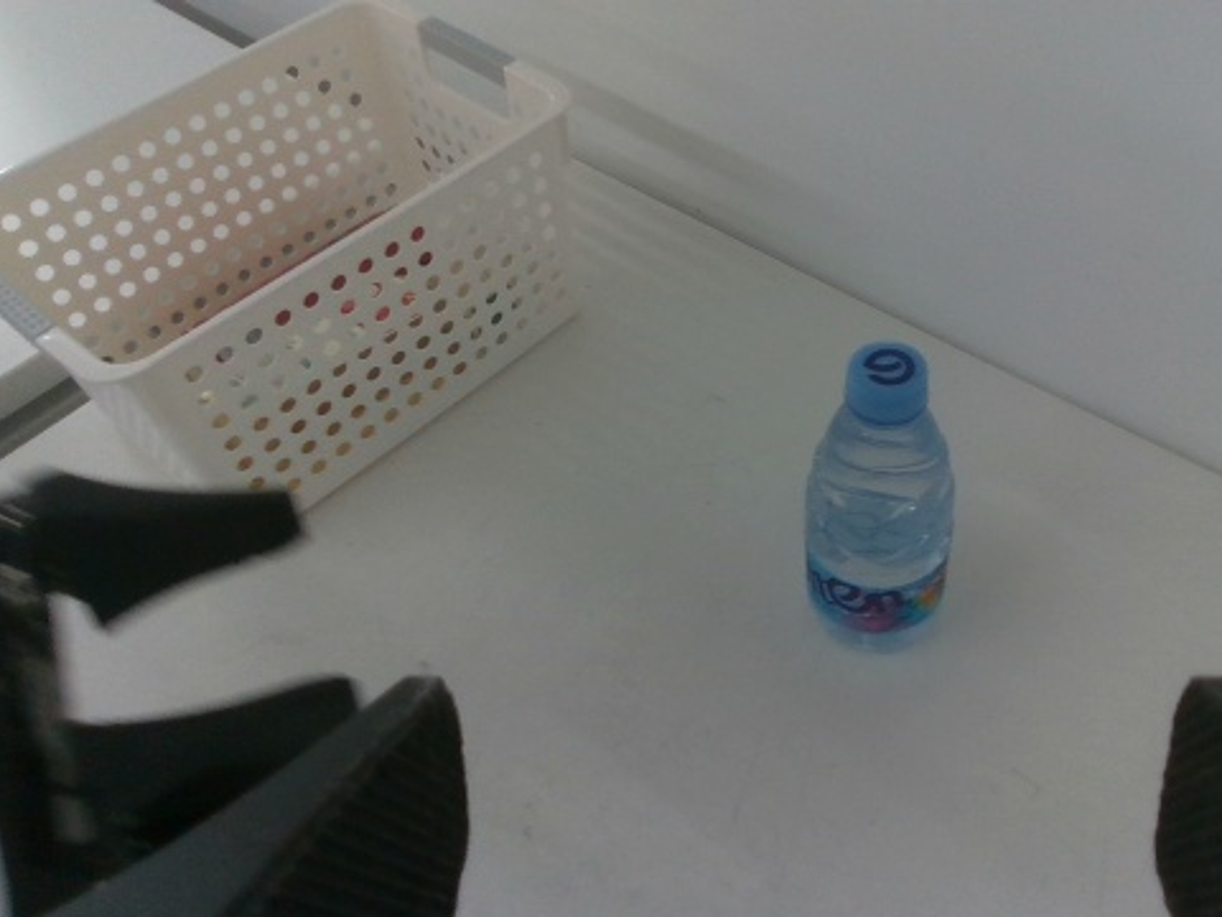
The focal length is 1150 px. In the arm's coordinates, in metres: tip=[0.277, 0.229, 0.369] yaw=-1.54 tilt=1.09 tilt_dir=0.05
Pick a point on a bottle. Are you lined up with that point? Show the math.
Bottle: at (884, 480)
Going straight down, the gripper lands: below the picture
Gap right in the picture ≈ 0.039 m
Gap up in the picture ≈ 0.244 m
Picture right, in the arm's axes = (cos(yaw), sin(yaw)) = (cos(-1.54), sin(-1.54)) = (0.031, -1.000)
Picture up, in the arm's axes = (-sin(yaw), cos(yaw)) = (1.000, 0.031)
Move = gap right * picture right + gap up * picture up = 0.039 * (0.031, -1.000) + 0.244 * (1.000, 0.031) = (0.245, -0.031) m
New position = tip + move = (0.277, 0.229) + (0.245, -0.031) = (0.522, 0.198) m
Distance to move = sqrt(0.245^2 + (-0.031)^2) = 0.247 m
Lined up (within 0.02 m)? 0.247 >= 0.02, so no
